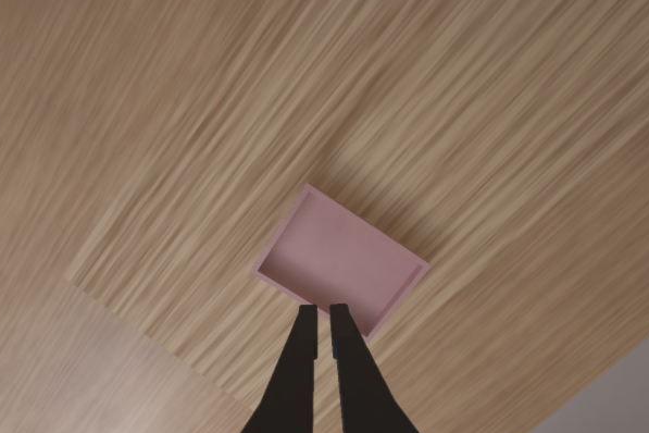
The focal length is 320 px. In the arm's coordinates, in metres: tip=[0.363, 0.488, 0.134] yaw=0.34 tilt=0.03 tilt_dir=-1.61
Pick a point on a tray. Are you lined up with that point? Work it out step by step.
Tray: at (339, 261)
Spot straight below the gripper: (323, 260)
Gap right in the picture ≈ 0.011 m
Gap up in the picture ≈ -0.001 m
Picture right, in the arm's axes = (cos(yaw), sin(yaw)) = (cos(0.34), sin(0.34)) = (0.943, 0.333)
Picture up, in the arm's axes = (-sin(yaw), cos(yaw)) = (-0.333, 0.943)
Move = gap right * picture right + gap up * picture up = 0.011 * (0.943, 0.333) + (-0.001) * (-0.333, 0.943) = (0.011, 0.003) m
Goal = tip + move = (0.363, 0.488) + (0.011, 0.003) = (0.374, 0.491) m
Distance to move = sqrt(0.011^2 + 0.003^2) = 0.011 m
Lined up (within 0.02 m)? 0.011 < 0.02, so yes
